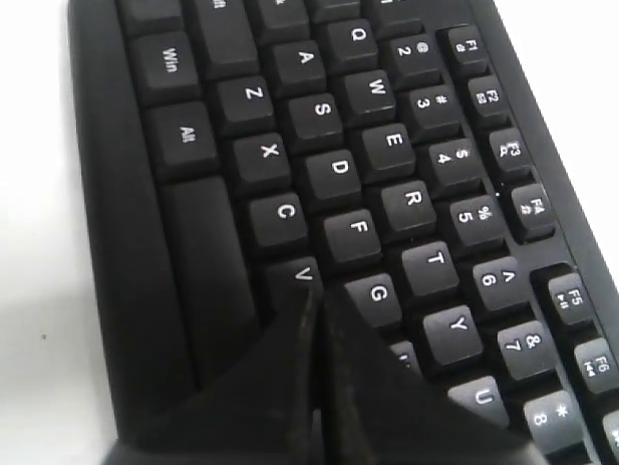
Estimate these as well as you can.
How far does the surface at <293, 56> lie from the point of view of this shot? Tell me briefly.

Maybe 5.9 inches.

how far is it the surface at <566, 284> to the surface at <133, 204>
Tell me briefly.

Approximately 4.9 inches.

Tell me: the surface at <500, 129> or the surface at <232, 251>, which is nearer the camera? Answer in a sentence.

The surface at <232, 251> is in front.

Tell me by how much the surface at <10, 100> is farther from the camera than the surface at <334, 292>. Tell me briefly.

About 1.6 inches.

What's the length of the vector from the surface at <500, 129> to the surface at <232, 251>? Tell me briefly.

~3.7 inches

